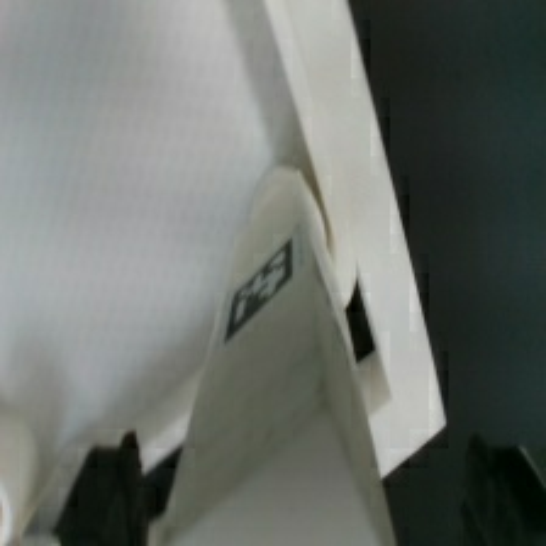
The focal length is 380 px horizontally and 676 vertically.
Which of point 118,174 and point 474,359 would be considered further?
point 474,359

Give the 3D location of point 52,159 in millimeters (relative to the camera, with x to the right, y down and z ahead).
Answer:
(-103, -28, 177)

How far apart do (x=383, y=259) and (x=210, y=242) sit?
81 mm

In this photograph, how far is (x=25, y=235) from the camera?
0.601 feet

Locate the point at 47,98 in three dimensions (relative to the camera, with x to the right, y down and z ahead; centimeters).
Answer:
(-10.2, -4.3, 17.3)

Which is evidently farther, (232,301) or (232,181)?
(232,181)

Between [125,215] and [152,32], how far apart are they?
0.161 ft

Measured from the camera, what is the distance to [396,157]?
0.182m

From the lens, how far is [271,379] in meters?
0.070

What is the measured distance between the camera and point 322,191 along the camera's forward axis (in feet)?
0.516

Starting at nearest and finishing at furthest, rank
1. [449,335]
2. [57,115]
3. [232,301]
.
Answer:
[232,301] → [57,115] → [449,335]

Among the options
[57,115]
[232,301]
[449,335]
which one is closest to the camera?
[232,301]

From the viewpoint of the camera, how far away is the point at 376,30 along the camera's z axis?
0.565ft

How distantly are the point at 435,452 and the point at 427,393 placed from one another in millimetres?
46

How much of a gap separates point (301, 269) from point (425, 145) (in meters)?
0.114

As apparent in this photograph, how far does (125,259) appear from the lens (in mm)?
186

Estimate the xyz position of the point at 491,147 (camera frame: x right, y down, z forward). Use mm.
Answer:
(101, -32, 183)

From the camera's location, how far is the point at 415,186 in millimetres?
185

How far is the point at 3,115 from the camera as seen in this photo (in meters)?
0.173

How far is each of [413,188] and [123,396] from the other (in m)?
0.157

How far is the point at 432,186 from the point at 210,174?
0.106m

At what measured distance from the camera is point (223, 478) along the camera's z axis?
6.1 cm

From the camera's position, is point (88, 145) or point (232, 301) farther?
point (88, 145)
